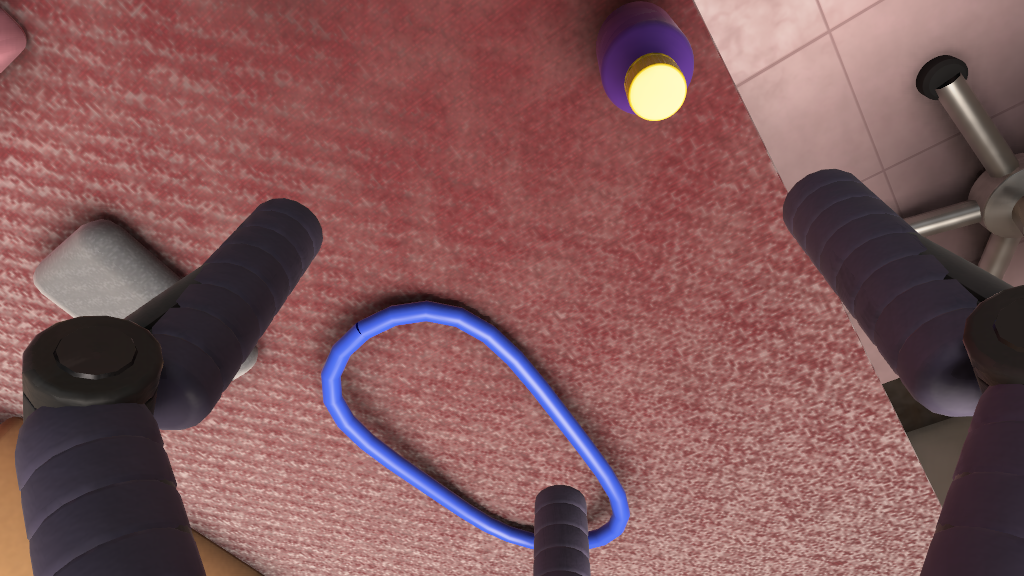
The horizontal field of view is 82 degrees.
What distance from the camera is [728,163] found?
0.382 m

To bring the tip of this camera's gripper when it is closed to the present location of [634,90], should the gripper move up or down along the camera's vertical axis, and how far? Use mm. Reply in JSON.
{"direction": "up", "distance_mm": 97}

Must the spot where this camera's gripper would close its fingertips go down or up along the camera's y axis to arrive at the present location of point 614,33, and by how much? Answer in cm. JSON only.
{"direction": "up", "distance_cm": 13.6}

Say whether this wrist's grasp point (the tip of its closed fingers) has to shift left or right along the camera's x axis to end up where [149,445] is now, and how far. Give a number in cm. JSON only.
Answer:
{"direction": "left", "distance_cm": 5.0}

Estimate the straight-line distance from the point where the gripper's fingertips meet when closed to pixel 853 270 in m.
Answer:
0.062

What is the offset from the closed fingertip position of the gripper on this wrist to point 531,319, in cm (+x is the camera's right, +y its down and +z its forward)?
(0.7, 1.5, 33.6)

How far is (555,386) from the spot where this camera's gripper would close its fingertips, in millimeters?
383

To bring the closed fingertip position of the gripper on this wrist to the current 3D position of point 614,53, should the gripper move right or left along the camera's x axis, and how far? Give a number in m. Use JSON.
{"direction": "right", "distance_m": 0.041}

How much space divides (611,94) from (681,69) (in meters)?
0.036

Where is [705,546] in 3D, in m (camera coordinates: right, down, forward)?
(0.202, 0.269, 0.616)

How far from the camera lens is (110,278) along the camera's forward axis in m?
0.428

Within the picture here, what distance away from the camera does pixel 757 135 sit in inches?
14.59

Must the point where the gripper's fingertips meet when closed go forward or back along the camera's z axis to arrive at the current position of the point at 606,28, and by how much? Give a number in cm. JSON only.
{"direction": "forward", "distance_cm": 19.0}

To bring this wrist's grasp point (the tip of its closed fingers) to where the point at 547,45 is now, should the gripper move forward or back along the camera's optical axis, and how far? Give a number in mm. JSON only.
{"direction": "forward", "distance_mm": 220}

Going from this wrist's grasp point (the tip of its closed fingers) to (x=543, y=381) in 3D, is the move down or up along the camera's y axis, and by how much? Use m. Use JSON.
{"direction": "down", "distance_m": 0.066}

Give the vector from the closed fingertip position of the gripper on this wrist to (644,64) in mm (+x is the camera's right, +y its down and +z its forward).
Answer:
(50, -108, 131)

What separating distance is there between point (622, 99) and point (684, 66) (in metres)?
0.032

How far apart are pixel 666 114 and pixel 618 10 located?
0.095m

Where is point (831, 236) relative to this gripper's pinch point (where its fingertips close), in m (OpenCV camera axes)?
(0.041, -0.017, -0.038)

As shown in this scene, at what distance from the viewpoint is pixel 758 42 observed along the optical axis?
101.7 centimetres
